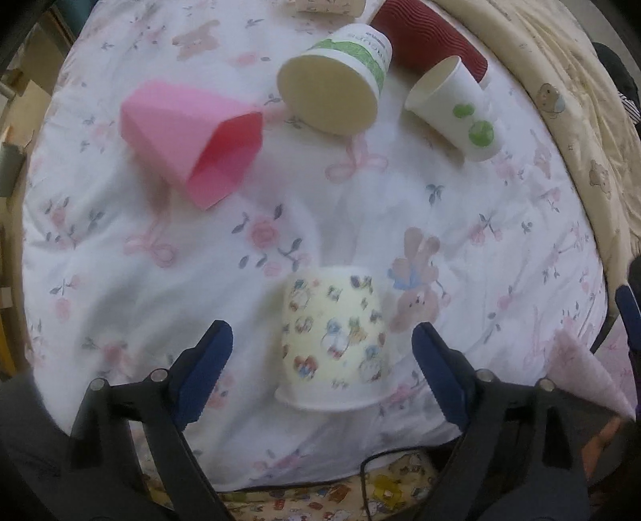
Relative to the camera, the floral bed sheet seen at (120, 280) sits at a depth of 5.3 inches.
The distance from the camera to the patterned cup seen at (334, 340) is 4.4 inches.
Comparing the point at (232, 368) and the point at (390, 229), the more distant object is the point at (390, 229).
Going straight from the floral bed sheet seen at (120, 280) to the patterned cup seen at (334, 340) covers 6.1 inches.
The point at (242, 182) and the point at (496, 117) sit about 8.4 inches from each other.
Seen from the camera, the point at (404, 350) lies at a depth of 6.6 inches.
